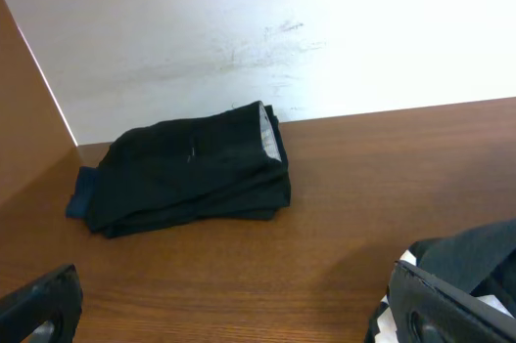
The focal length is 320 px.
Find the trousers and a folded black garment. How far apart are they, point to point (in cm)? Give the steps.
Trousers: pixel (495, 255), depth: about 20.9 cm
Folded black garment: pixel (188, 167), depth: about 40.7 cm
Difference in the image plane: about 24.2 cm
Depth difference = 40.7 - 20.9 = 19.8 cm
Distance = sqrt(difference in the image plane^2 + depth difference^2) = sqrt(24.2^2 + 19.8^2) = 31.3 cm
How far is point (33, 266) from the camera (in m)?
0.399
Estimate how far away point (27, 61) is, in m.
0.660
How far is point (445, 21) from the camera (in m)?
0.495
